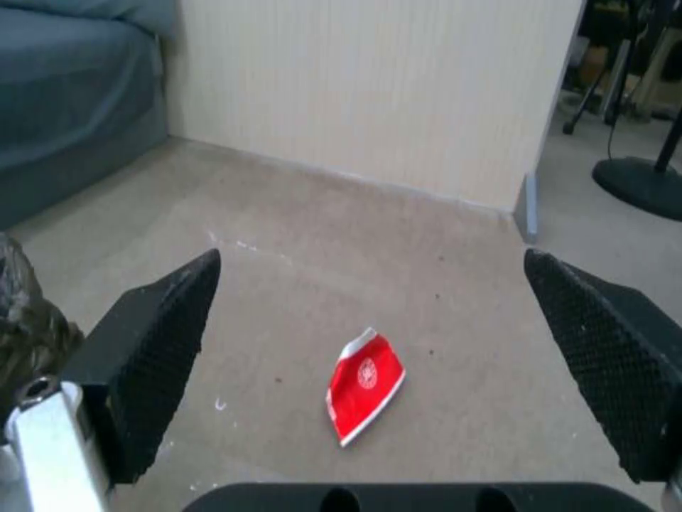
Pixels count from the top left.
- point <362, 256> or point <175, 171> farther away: Point <175, 171>.
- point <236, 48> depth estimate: 1.113 meters.
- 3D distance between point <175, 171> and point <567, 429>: 1.116 meters.
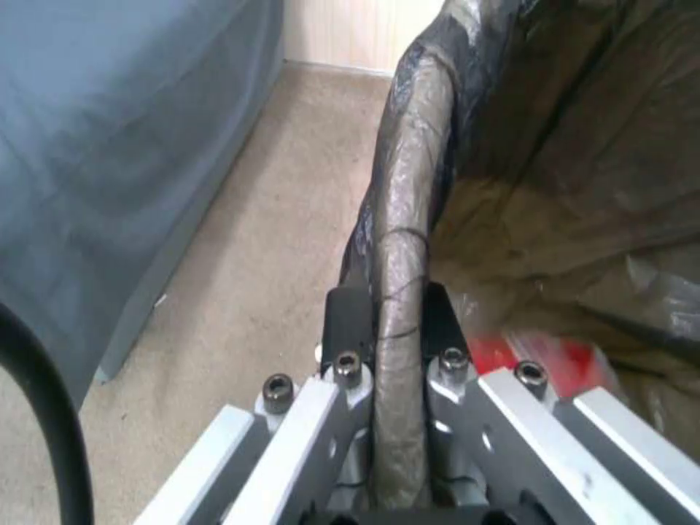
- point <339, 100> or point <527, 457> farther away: Point <339, 100>.
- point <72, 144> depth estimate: 0.346 meters.
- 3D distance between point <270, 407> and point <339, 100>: 0.906 meters.
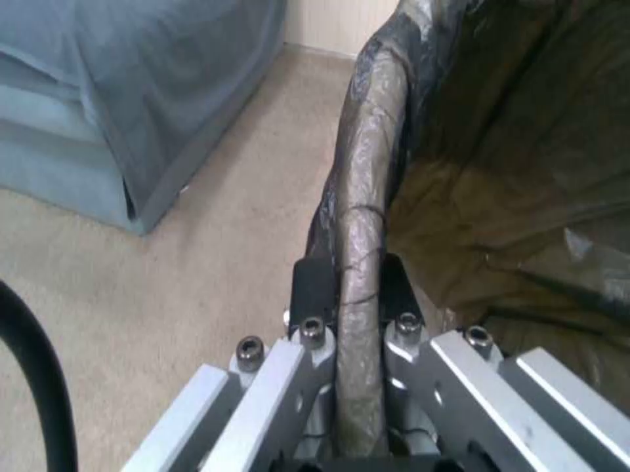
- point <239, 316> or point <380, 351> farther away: Point <239, 316>.
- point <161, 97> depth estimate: 0.508 meters.
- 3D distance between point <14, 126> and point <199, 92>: 0.315 meters.
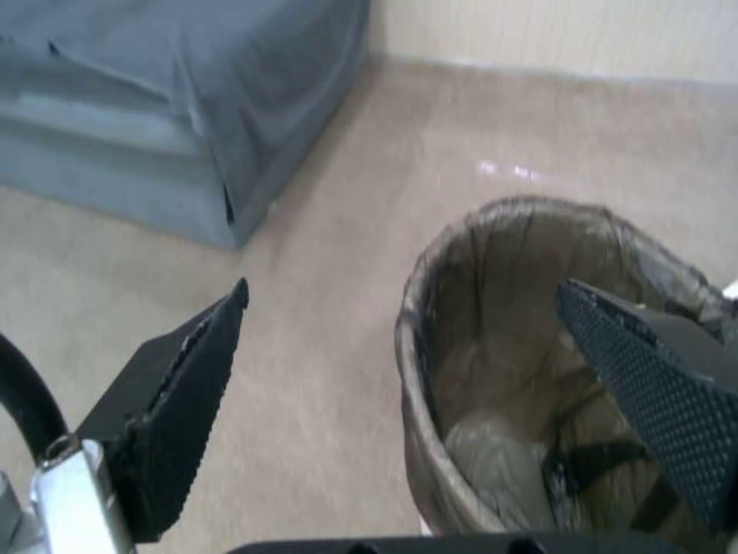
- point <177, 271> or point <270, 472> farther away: Point <177, 271>.
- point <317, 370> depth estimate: 0.624 meters.
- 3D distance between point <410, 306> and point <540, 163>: 0.697 meters.
